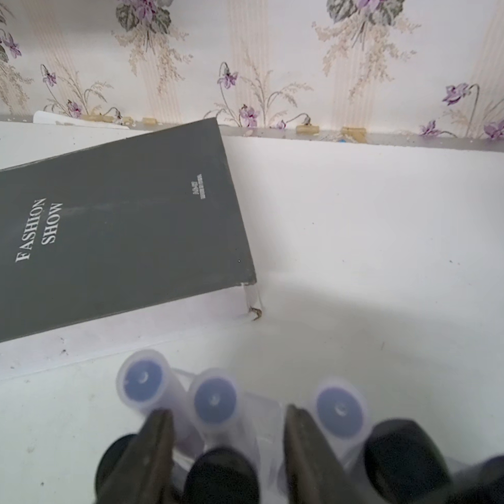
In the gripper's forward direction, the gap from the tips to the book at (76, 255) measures fourteen centimetres.
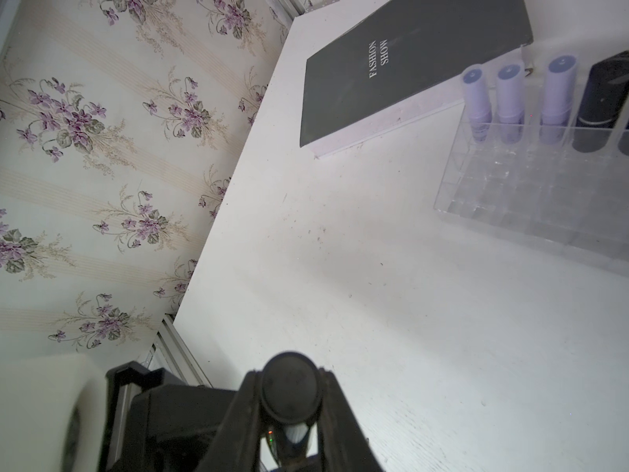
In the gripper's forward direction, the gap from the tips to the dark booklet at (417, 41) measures thirty-two centimetres.
